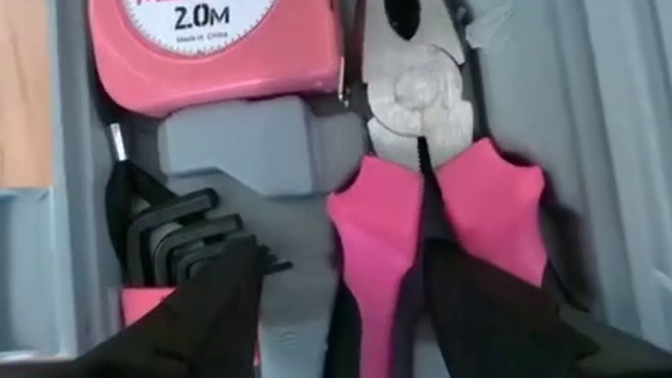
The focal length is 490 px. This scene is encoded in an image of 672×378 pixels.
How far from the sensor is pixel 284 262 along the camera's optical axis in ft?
0.353

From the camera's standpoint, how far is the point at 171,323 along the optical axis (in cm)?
6.5

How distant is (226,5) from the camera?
0.337 feet

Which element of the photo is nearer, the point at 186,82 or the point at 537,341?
the point at 537,341

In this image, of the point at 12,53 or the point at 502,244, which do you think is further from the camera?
the point at 12,53

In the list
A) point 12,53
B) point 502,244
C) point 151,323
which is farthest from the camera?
point 12,53

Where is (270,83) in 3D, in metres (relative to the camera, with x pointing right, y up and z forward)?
(-0.014, 0.022, 0.101)

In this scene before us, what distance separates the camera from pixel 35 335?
10.7 cm

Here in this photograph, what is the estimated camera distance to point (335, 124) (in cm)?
10.6

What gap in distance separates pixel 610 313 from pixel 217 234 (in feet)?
0.267

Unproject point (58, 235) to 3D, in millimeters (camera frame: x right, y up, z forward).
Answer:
(-61, -10, 103)

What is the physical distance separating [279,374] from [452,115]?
67 millimetres

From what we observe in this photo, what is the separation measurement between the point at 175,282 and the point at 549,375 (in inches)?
3.13

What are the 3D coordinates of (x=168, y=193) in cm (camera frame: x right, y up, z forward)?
(-4.0, -0.1, 11.3)

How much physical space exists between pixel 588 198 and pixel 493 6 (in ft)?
0.142

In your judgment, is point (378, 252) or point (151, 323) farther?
point (378, 252)

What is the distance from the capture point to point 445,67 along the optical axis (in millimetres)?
101

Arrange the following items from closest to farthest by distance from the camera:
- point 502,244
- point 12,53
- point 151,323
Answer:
point 151,323 → point 502,244 → point 12,53

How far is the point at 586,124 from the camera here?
95 millimetres

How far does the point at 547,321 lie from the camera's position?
0.071 metres

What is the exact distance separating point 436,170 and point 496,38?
0.030m

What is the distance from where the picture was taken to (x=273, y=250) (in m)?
0.108

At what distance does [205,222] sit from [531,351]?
71 mm
